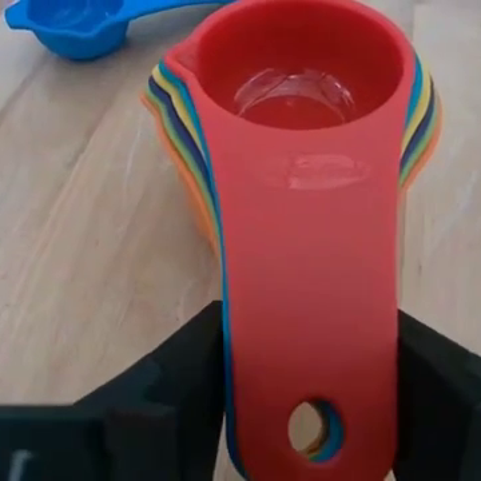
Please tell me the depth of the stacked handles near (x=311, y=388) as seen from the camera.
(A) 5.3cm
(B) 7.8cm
B
